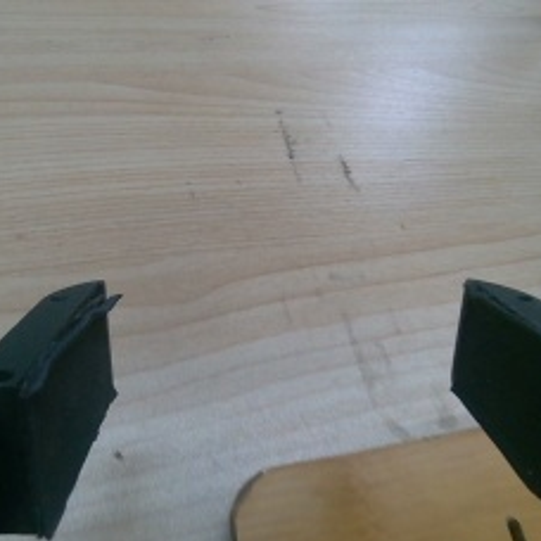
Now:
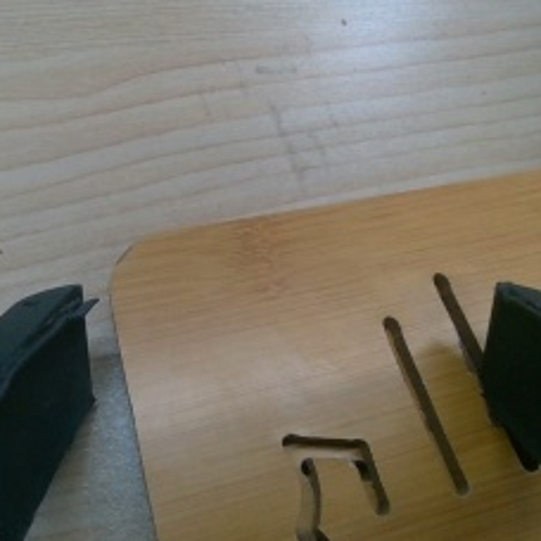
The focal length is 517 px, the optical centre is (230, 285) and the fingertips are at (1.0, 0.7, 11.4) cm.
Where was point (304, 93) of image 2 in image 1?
[371, 300]
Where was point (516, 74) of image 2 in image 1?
out of view
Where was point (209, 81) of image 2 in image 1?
[290, 288]
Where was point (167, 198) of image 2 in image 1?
[259, 407]
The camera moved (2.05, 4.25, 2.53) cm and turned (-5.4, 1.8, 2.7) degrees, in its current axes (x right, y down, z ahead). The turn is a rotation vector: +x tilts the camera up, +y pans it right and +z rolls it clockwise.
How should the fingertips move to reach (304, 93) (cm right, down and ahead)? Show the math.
Match in image 1: (371, 300)
Lens distortion: small
Without the rotation = (371, 300) rotated by (5.4, -1.8, -2.7) degrees = (353, 245)
Disparity in y = 245 - 93 = 152 px
Pixels from centre = 245 - 285 = -40 px
Depth = (focal length × move down - pixels from centre × move ahead) / disparity = (517 × 4.25 - (-40) × 2.53) / 152 = (2197.25 - (-101.2)) / 152 = 2298.45 / 152 = 15.1 cm
Right of the camera = (x - centre x) × depth / focal length = (304 - 230) × 15.1 / 517 = 2.2 cm
Down from the camera = (y - centre y) × depth / focal length = (93 - 285) × 15.1 / 517 = -5.6 cm
From the fingertips = (right, down, depth) - fingertips = (2.2, -5.6, 15.1) - (1.0, 0.7, 11.4) = (1.2, -6.3, 3.7) cm
If I closed now, would that point be between the fingertips? no
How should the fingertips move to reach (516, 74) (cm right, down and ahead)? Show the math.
Match in image 1: out of view, so can't triangulate
Depth by eye ≈ 16.5 cm
Right of the camera = (x - centre x) × depth / focal length = (516 - 230) × 16.5 / 517 = 9.1 cm
Down from the camera = (y - centre y) × depth / focal length = (74 - 285) × 16.5 / 517 = -6.7 cm
From the fingertips = (right, down, depth) - fingertips = (9.1, -6.7, 16.5) - (1.0, 0.7, 11.4) = (8.1, -7.4, 5.1) cm
If I closed now, would that point be between the fingertips? no
